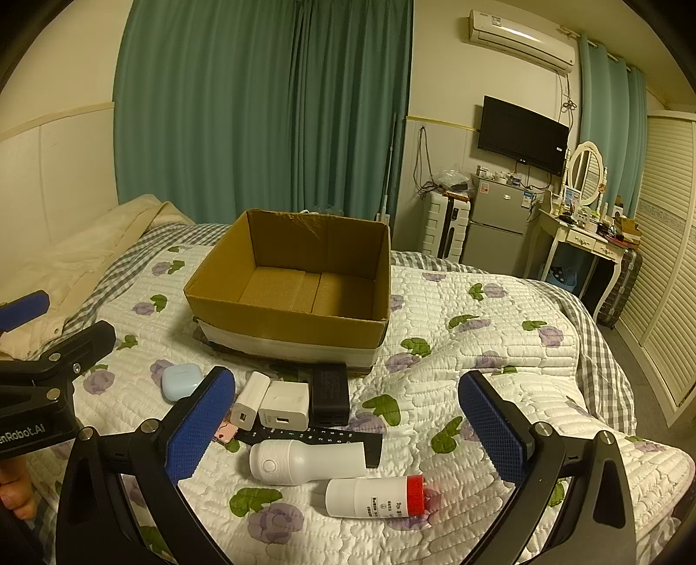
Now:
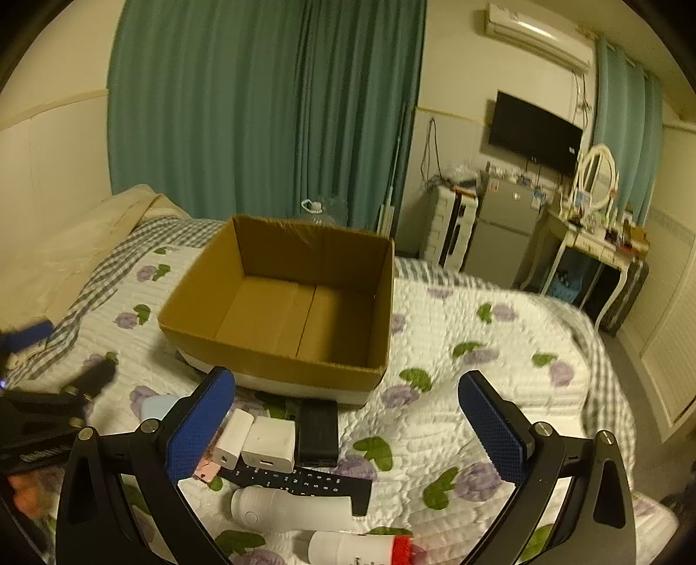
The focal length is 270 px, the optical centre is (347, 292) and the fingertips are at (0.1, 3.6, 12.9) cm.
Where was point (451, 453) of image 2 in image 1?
[454, 407]
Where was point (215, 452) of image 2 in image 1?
[235, 408]
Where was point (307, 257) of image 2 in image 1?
[313, 246]
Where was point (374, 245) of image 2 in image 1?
[373, 230]
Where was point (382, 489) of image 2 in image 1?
[392, 444]
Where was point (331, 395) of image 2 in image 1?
[340, 356]
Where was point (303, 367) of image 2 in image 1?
[316, 323]
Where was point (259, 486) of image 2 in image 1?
[275, 439]
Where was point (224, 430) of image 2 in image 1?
[243, 390]
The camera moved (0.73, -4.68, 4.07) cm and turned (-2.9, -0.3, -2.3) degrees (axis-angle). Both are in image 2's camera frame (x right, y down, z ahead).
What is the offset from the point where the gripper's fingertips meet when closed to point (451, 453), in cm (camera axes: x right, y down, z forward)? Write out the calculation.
Same point in image 1: (454, 407)
Lens distortion: too large to triangulate
Estimated depth ~ 22.4 cm
Right of the camera ~ 10.6 cm
Down from the camera ~ 16.5 cm
From the fingertips = (right, down, depth) - fingertips = (10.6, 16.5, 22.4) - (0.1, 3.6, 12.9) = (10.5, 12.9, 9.5) cm
Between the fingers? no
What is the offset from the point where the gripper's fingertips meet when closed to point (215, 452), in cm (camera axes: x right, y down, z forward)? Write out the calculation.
Same point in image 1: (235, 408)
Lens distortion: too large to triangulate
Estimated depth ~ 18.8 cm
Right of the camera ~ -11.8 cm
Down from the camera ~ 14.3 cm
From the fingertips = (right, down, depth) - fingertips = (-11.8, 14.3, 18.8) - (0.1, 3.6, 12.9) = (-11.9, 10.7, 5.9) cm
Between the fingers? no
